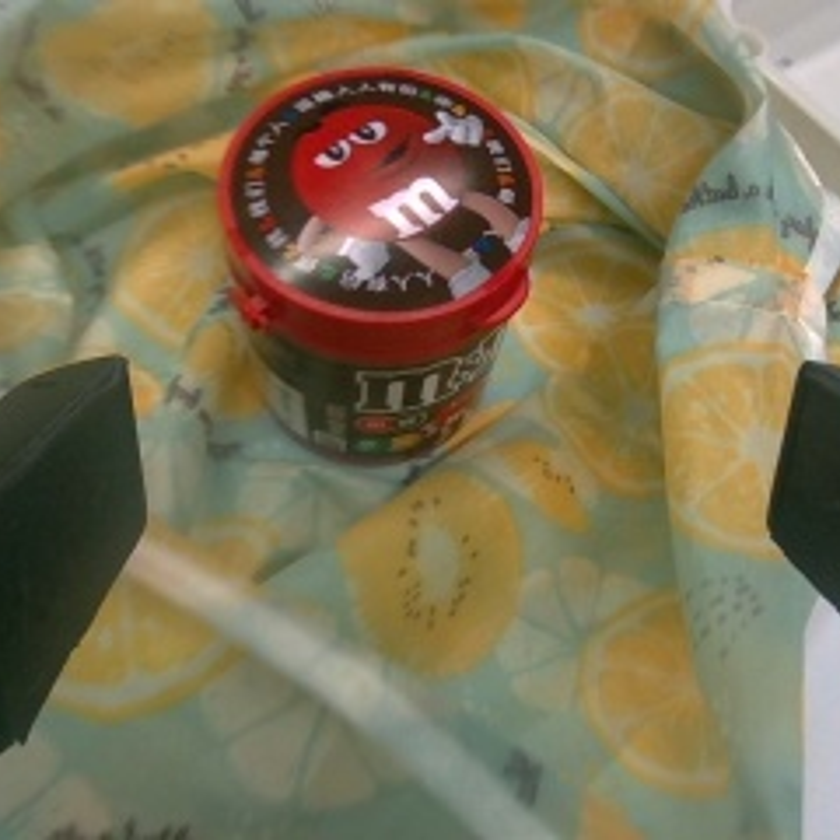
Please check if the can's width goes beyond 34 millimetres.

yes

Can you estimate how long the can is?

85 millimetres

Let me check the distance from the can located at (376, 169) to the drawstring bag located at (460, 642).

99 millimetres

